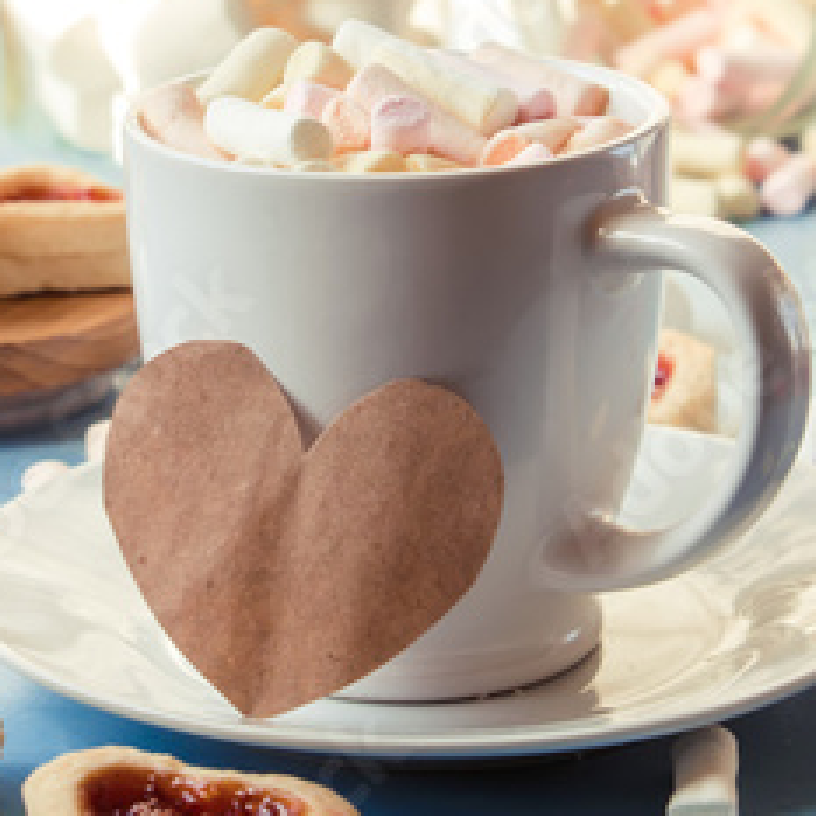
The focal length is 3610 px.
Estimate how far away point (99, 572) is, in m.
0.590
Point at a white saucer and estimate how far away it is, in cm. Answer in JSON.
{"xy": [604, 702], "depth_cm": 54.6}
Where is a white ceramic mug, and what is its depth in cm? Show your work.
Location: (495, 341)
Edges: (124, 145), (761, 509)
Span in pixels = sqrt((761 - 124)**2 + (509 - 145)**2) = 734 px
True span ~ 11.0 cm
Depth = focal length * true span / span in pixels = 3610 * 11.0 / 734 = 54.1 cm
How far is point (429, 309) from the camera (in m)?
0.536
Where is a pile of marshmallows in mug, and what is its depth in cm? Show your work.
Location: (379, 106)
Edges: (141, 103), (628, 124)
Span in pixels = sqrt((628 - 141)**2 + (124 - 103)**2) = 487 px
True span ~ 7.5 cm
Depth = focal length * true span / span in pixels = 3610 * 7.5 / 487 = 55.6 cm
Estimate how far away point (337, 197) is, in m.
0.533
